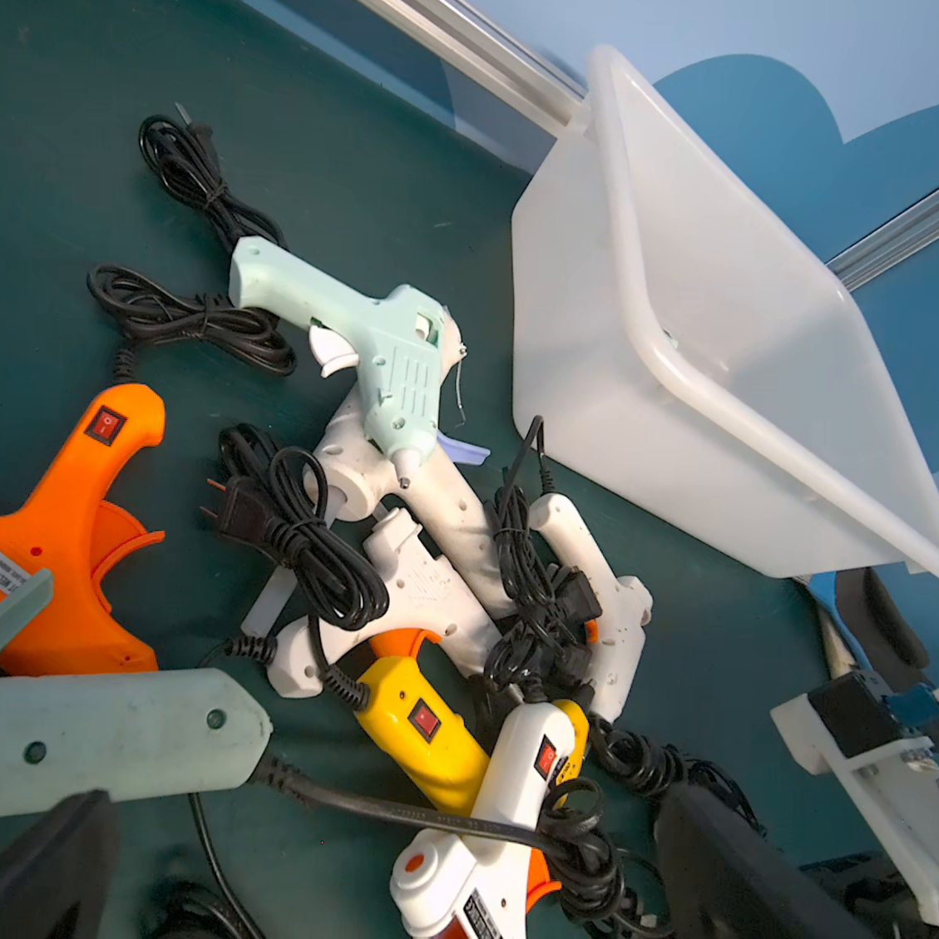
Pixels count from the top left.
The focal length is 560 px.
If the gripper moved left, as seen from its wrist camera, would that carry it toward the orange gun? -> yes
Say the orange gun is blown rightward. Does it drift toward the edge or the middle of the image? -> the middle
